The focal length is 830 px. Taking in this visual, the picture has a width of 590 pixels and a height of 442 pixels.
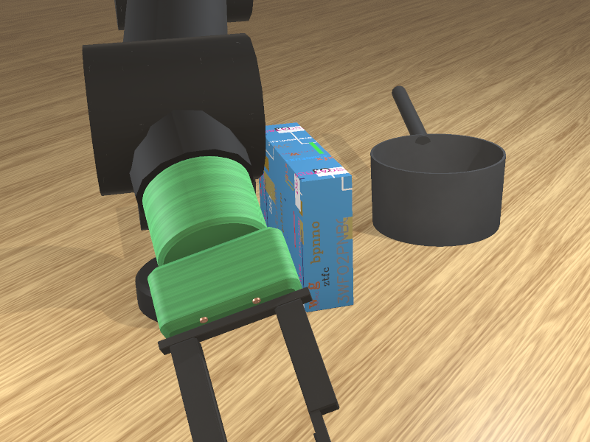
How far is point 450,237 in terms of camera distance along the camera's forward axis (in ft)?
3.31

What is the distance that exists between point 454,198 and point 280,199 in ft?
0.71

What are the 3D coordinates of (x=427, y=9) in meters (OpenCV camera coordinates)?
(0.459, -0.732, 2.869)

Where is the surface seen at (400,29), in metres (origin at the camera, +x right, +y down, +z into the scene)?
(0.318, -0.579, 2.507)

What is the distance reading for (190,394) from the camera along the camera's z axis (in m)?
0.48

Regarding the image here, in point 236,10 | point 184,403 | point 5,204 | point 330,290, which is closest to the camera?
point 184,403

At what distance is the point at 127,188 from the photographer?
0.58 metres

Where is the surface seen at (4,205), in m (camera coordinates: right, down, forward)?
(-0.423, -0.022, 1.207)

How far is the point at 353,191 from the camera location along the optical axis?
1.21 metres

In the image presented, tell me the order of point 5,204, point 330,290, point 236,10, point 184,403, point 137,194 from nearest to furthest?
point 184,403, point 137,194, point 236,10, point 330,290, point 5,204

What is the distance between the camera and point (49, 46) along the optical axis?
8.084 feet

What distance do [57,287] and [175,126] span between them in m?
0.47

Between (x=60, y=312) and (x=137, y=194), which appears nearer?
(x=137, y=194)

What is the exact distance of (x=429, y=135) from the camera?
1131 mm

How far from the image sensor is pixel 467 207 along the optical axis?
997 mm

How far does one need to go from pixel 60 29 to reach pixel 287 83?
1.21m

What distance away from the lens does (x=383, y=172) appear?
101.9 centimetres

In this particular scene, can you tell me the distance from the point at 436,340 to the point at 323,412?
14.08 inches

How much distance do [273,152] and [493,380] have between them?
352 millimetres

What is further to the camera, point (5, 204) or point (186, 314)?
point (5, 204)

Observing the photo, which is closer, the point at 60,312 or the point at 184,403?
the point at 184,403

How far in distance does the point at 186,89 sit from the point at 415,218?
51.4 cm

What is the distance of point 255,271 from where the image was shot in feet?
1.66
